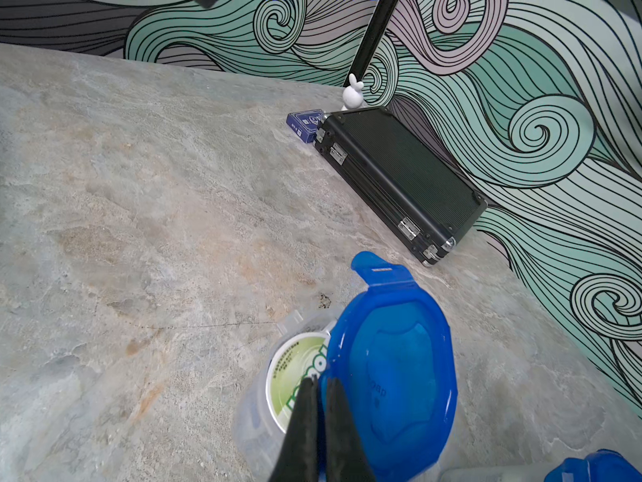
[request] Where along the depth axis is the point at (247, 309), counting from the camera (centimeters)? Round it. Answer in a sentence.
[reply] The point at (247, 309) has a depth from the camera of 29 centimeters.
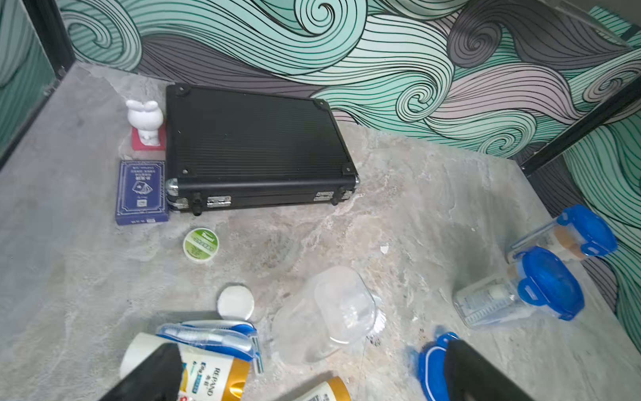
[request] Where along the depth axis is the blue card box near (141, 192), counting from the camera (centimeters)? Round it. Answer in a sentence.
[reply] The blue card box near (141, 192) has a depth from the camera of 36 centimeters.
